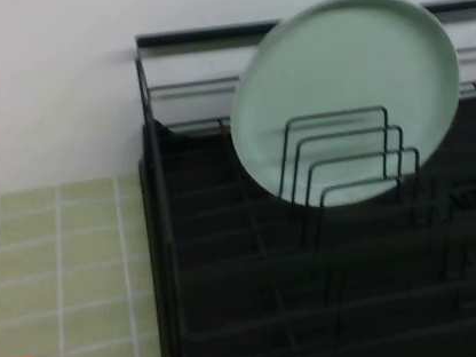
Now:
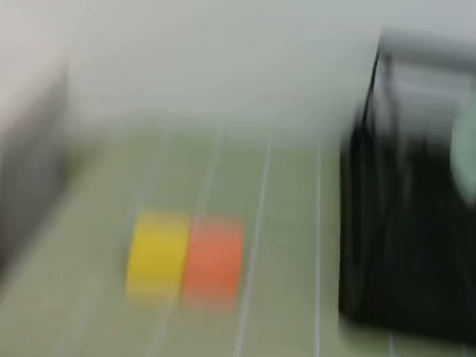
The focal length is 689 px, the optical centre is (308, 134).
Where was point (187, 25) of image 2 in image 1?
out of view
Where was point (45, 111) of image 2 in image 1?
out of view
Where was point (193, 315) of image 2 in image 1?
out of view
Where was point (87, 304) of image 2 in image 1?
out of view
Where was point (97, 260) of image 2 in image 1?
out of view
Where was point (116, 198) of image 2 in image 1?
out of view
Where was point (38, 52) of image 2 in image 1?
out of view
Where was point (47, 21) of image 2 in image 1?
out of view
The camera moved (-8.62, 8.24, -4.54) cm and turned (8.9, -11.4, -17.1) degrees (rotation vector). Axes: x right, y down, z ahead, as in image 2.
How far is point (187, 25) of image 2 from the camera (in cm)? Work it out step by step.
Same point in image 1: out of view, so can't triangulate
Depth by eye ≈ 67.8 cm
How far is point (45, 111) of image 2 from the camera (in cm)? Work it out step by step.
Same point in image 1: out of view, so can't triangulate
Depth by eye ≈ 68.1 cm
